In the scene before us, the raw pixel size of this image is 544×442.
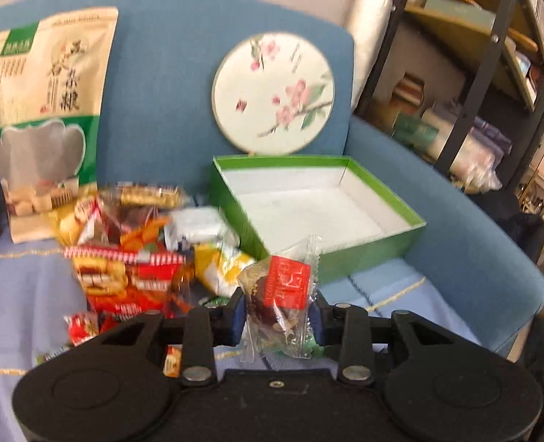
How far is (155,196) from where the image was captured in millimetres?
288

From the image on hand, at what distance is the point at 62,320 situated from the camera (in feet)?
0.629

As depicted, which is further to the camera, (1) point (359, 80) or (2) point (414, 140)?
(2) point (414, 140)

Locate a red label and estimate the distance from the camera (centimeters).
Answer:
(286, 297), 12.5 centimeters

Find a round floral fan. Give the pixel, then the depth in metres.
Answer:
[273,94], 0.373 metres

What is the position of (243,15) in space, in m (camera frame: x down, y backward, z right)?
(-0.316, -0.325, -0.045)

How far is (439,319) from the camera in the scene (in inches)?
12.07

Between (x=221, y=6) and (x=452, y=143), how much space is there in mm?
465

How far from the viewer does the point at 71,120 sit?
0.775 ft

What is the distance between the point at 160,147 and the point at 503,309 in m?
0.538

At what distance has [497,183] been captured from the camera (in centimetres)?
59.3

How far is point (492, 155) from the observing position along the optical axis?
568mm

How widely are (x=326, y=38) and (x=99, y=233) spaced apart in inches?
18.49

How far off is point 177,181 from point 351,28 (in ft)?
1.526

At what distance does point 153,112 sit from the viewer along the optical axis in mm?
325

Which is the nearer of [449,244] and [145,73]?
[145,73]

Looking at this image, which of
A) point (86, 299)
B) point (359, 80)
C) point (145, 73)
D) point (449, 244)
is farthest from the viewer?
point (359, 80)

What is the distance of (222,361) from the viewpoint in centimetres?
21.9

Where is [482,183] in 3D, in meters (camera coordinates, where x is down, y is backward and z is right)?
(-0.113, -0.590, 0.596)

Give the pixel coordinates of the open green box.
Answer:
(371, 250)
